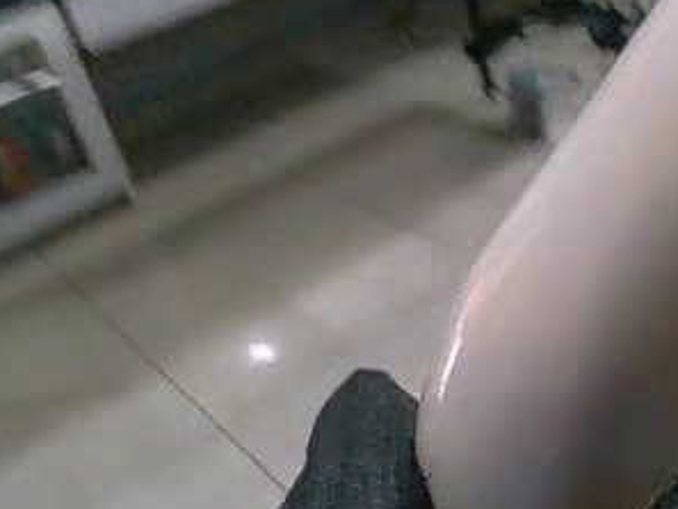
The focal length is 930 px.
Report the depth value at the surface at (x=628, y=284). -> It's roughly 2.4 inches from the lens.
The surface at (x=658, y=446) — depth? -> Depth: 2.6 inches.
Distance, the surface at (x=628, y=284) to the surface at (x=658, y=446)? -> Just about 0.5 inches.
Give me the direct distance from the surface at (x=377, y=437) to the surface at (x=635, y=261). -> 1.0 inches or so.
